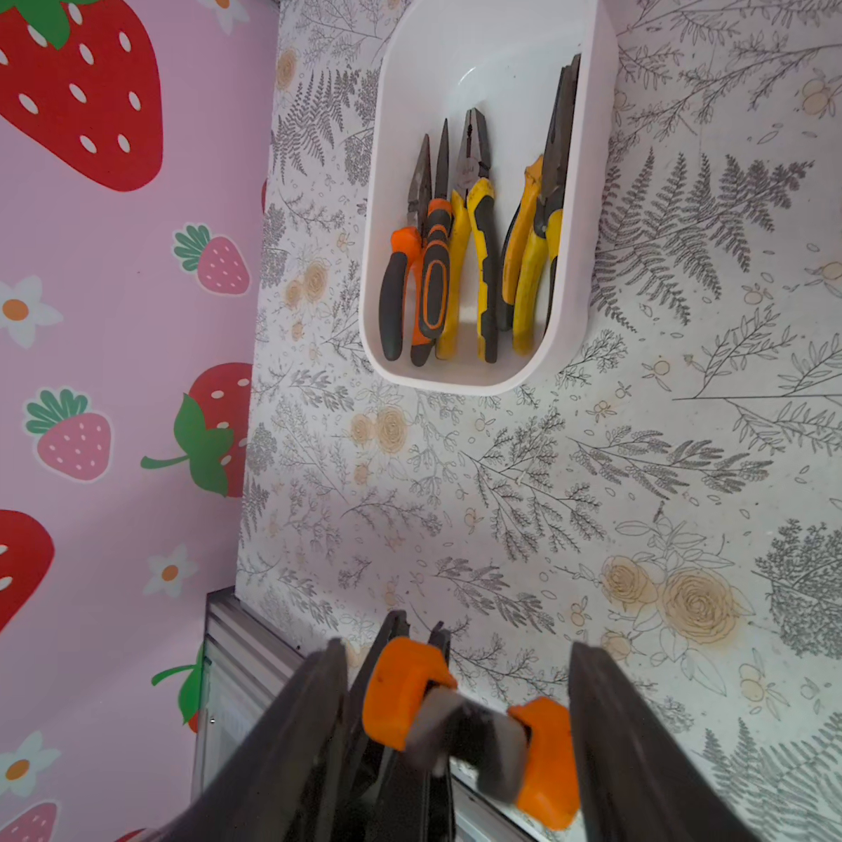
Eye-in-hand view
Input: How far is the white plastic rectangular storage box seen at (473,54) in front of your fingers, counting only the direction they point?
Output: 36.4 centimeters
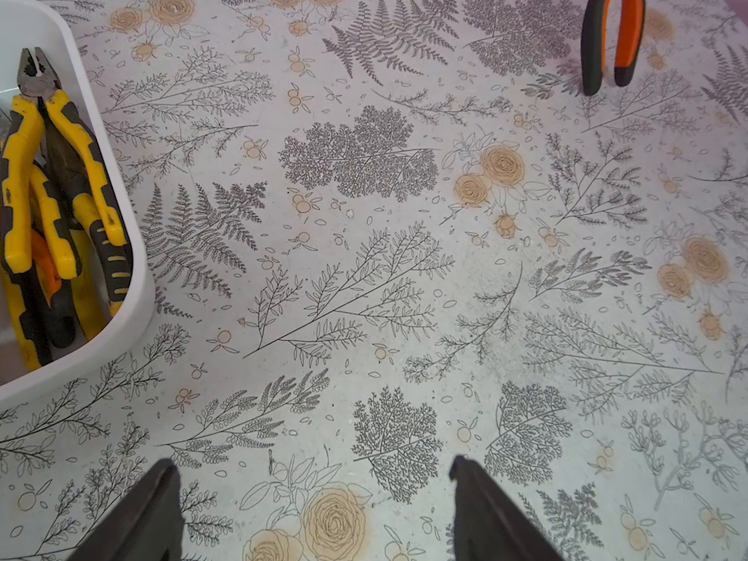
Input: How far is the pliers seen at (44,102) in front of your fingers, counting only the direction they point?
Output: 20.9 centimeters
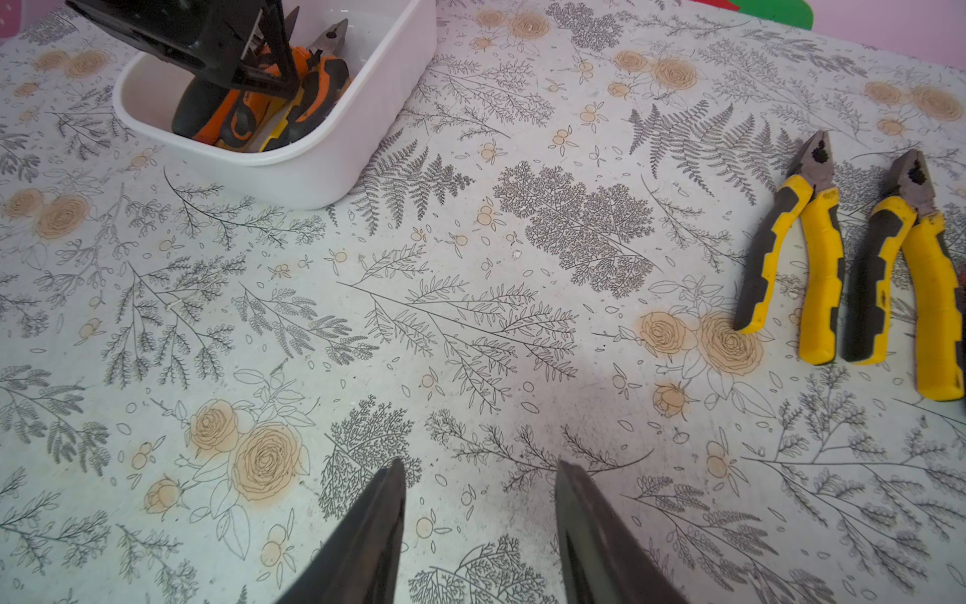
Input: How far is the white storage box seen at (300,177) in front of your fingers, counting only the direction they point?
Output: 16.8 centimeters
